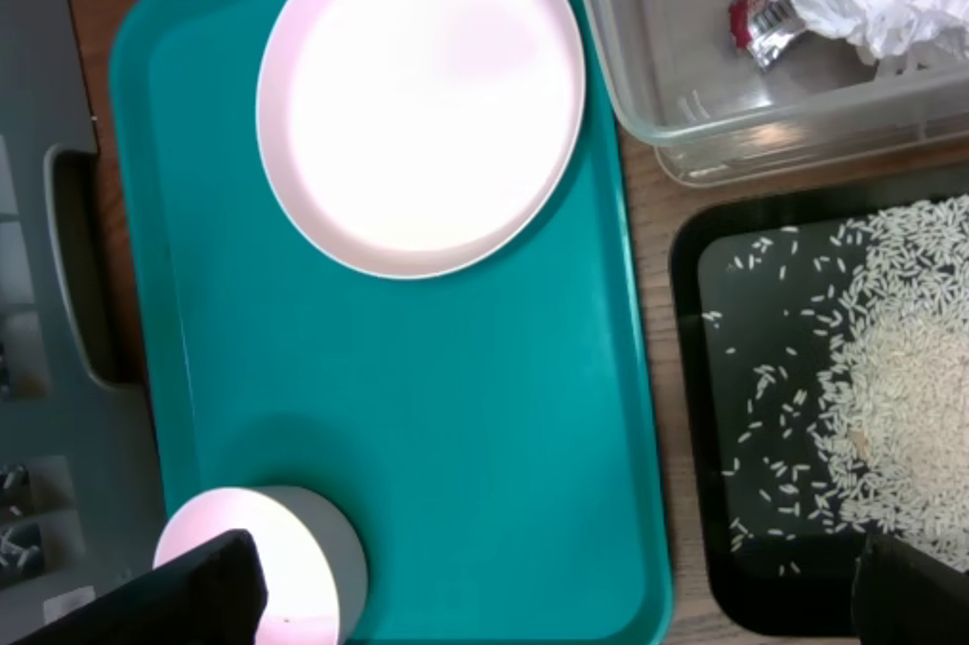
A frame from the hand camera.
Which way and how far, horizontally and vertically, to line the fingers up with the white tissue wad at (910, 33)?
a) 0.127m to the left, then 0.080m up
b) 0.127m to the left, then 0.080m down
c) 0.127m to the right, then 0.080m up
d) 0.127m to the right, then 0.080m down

c

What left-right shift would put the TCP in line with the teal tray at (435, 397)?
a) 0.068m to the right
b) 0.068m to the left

b

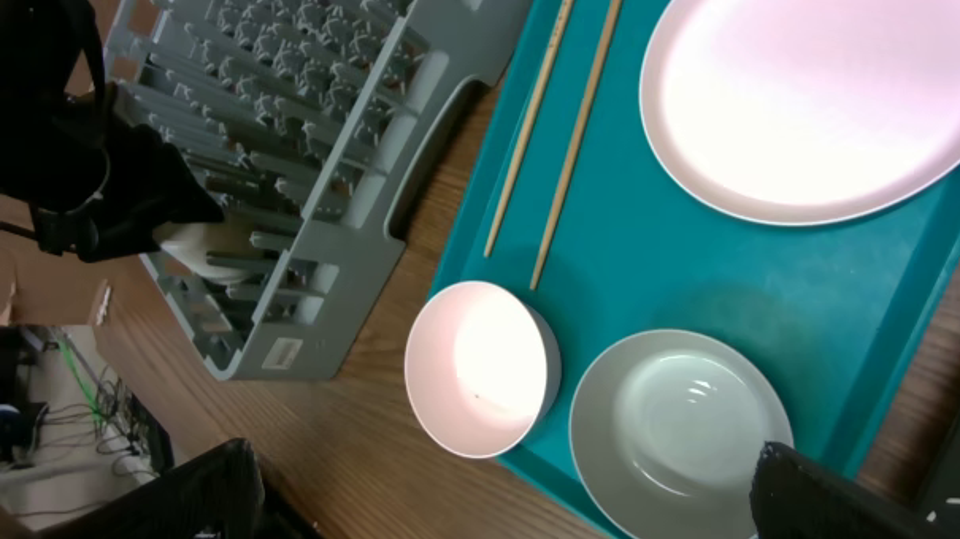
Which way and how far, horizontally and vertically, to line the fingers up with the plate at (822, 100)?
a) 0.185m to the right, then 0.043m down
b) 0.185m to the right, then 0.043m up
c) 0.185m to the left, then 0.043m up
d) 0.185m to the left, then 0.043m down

b

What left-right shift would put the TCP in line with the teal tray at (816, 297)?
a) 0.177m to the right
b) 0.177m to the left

a

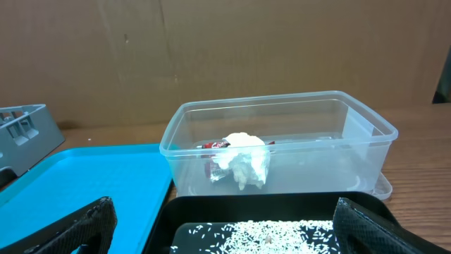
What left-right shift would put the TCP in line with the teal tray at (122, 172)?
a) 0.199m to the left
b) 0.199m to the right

a

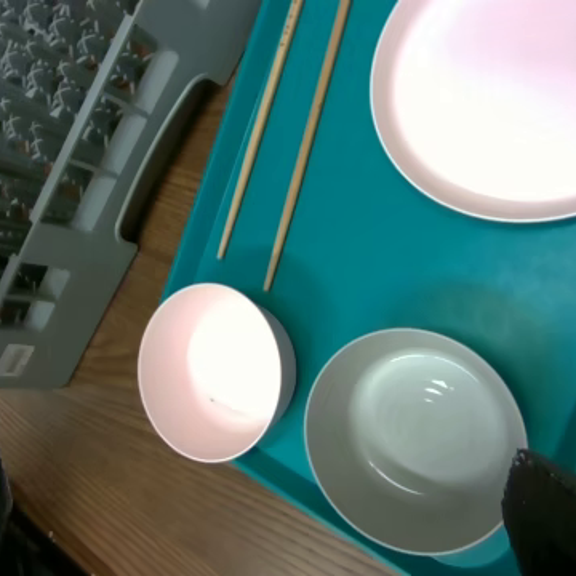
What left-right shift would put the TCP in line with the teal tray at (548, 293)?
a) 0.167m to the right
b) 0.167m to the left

a

